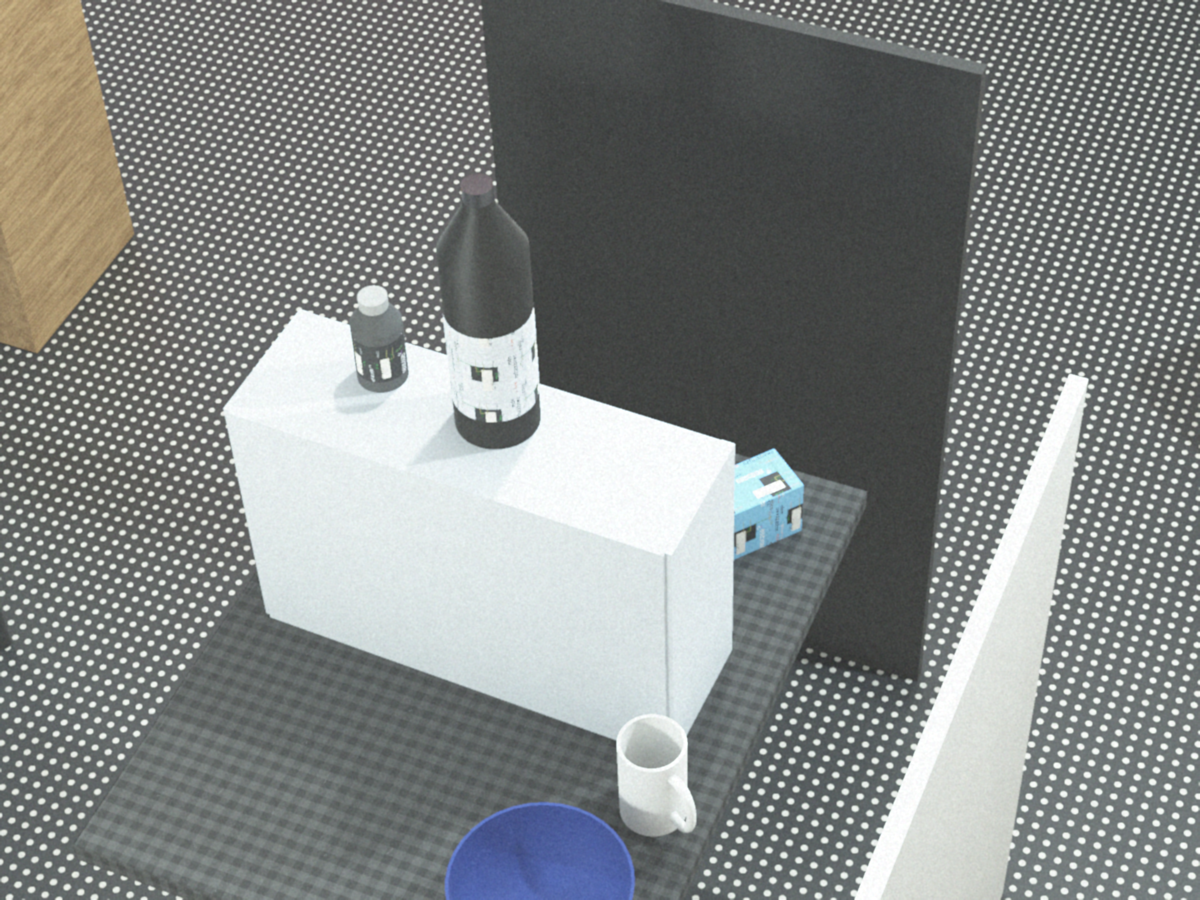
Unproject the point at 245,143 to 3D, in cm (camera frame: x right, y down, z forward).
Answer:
(-64.8, -56.0, 441.9)

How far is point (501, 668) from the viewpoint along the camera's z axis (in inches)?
101.42

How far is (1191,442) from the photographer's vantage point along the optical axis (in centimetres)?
384.3

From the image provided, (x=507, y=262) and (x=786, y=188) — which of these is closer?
(x=507, y=262)

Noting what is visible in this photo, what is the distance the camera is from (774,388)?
3.218 m

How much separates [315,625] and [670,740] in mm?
450

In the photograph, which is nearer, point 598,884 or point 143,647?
point 598,884

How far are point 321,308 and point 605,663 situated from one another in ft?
5.775

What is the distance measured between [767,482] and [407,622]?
43.9cm

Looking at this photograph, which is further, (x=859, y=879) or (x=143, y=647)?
(x=143, y=647)

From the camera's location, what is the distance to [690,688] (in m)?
2.535

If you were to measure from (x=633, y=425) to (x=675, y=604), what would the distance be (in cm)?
18.9

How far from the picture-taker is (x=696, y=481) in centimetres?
238.1

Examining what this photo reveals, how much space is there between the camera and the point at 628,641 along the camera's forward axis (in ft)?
8.007

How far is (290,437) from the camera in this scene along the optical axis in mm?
2447

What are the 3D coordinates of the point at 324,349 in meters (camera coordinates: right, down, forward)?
(-0.287, -0.105, 2.523)

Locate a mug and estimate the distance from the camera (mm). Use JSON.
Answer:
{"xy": [654, 776], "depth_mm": 2415}

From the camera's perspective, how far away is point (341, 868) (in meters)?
2.478
